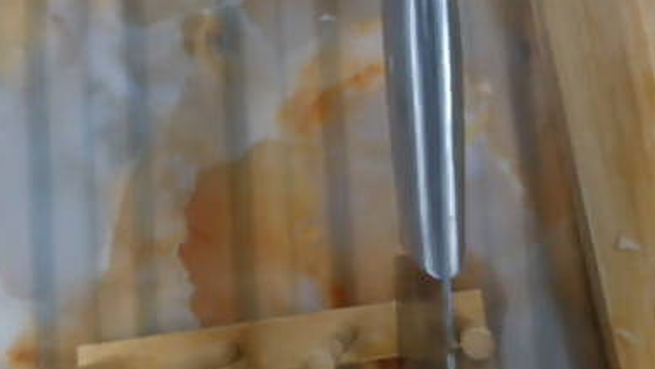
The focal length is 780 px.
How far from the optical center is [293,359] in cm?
30.4

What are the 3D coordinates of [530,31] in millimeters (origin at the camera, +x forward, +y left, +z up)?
(324, -85, 65)

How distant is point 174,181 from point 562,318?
0.554 feet

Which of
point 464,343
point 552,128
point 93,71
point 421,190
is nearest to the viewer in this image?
point 421,190

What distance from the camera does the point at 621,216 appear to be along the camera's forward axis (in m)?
0.294

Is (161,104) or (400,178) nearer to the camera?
(400,178)

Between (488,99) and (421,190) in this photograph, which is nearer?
(421,190)

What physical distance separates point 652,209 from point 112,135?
22.1cm

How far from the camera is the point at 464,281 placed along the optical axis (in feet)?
1.034

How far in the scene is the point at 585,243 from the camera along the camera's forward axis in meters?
0.301

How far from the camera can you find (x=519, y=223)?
1.034 feet

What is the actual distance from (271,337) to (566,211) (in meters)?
0.130

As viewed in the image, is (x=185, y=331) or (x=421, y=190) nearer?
(x=421, y=190)

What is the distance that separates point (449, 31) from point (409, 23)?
12 millimetres

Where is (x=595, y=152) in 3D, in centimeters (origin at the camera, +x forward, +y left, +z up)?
(29.8, -10.5, 1.3)

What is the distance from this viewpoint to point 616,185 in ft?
0.971

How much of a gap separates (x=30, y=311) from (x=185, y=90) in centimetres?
10.9

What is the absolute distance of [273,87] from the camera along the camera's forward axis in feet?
1.087

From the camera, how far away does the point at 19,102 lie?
13.40 inches

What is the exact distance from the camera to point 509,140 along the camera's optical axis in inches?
12.58

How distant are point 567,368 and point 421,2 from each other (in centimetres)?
16.5

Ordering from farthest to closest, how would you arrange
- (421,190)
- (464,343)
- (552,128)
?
1. (552,128)
2. (464,343)
3. (421,190)

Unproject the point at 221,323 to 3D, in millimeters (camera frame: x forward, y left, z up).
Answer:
(322, 43, -56)
